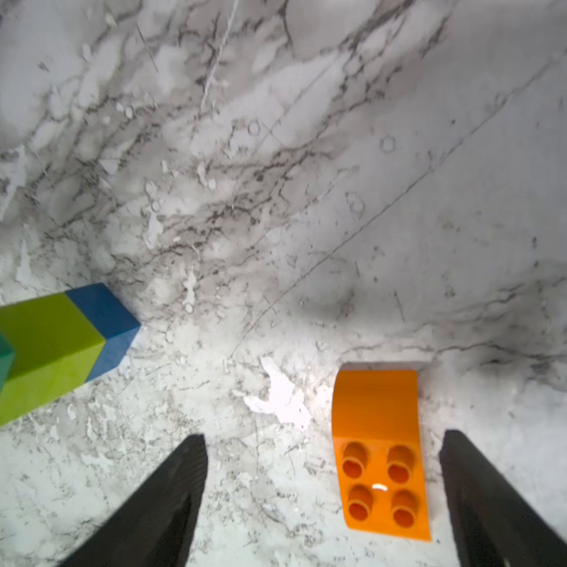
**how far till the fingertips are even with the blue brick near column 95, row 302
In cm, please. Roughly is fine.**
7 centimeters

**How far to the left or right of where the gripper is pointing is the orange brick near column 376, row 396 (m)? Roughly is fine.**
right: 0.02 meters

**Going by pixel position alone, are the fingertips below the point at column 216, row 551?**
no

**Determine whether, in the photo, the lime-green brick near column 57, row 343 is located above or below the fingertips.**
above

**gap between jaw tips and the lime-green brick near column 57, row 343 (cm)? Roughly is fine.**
12 centimeters

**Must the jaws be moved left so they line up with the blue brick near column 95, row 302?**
yes

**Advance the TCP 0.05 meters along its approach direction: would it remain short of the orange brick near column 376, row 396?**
no

